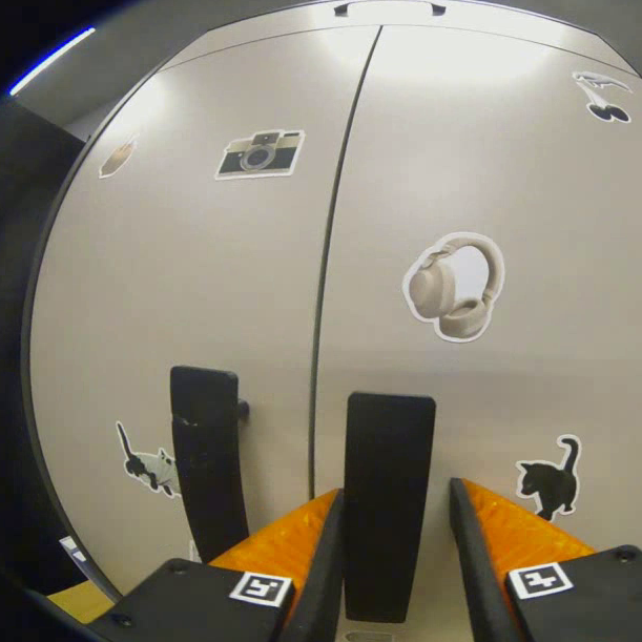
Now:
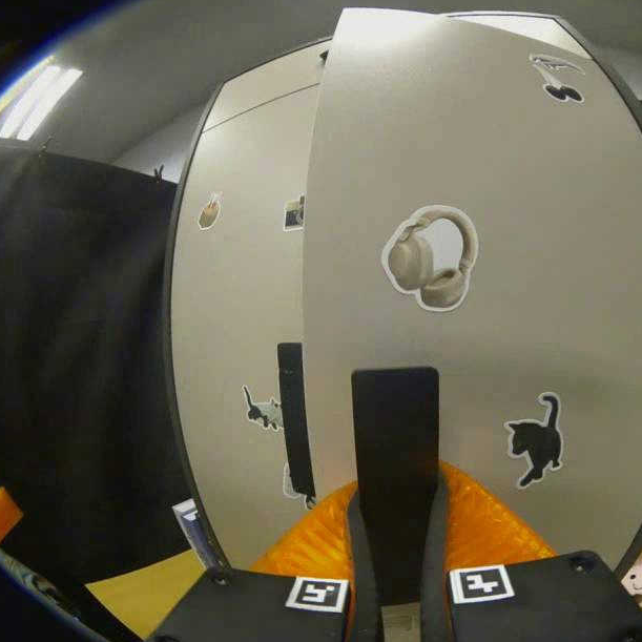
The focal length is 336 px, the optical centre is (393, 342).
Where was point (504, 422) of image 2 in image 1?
[515, 462]
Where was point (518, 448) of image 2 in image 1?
[528, 488]
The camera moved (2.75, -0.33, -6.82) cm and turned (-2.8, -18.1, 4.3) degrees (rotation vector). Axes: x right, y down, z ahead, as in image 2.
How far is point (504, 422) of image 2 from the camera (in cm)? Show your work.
In image 1: (515, 462)
Lens distortion: too large to triangulate
Depth by eye: about 16.7 cm
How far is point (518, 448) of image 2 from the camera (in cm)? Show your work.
In image 1: (528, 488)
Lens distortion: too large to triangulate
Depth by eye: about 16.6 cm
